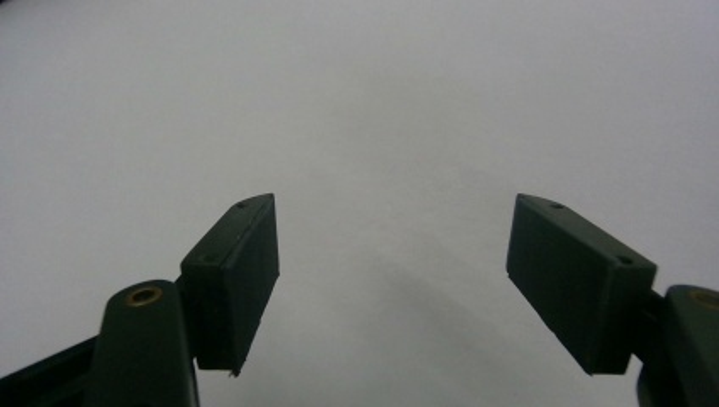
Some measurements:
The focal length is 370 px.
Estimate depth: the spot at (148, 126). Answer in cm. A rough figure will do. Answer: 19 cm
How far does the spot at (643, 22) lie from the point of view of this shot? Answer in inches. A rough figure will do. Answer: 8 in
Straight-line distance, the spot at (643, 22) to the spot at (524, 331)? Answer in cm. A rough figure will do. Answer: 19 cm
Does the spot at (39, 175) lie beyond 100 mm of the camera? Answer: yes
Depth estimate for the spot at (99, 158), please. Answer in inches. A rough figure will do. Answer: 7 in
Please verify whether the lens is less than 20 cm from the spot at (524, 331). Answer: yes
